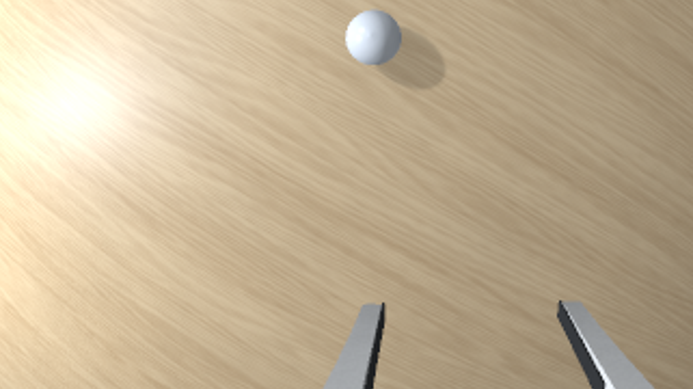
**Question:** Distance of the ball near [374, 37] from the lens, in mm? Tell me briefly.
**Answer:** Seen from the camera, the ball near [374, 37] lies at a depth of 198 millimeters.

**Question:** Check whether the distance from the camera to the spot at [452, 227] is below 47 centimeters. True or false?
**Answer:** True.

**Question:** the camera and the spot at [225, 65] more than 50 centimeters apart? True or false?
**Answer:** False.

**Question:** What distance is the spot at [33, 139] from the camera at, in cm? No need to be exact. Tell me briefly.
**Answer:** Relative to the camera, the spot at [33, 139] sits at a depth of 27 centimeters.

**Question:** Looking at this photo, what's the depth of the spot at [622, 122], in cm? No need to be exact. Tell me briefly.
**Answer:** Looking through the camera, the spot at [622, 122] is about 21 centimeters away.

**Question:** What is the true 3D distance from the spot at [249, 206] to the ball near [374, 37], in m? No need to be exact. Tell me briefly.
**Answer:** The 3D distance between the spot at [249, 206] and the ball near [374, 37] comes to 0.11 meters.

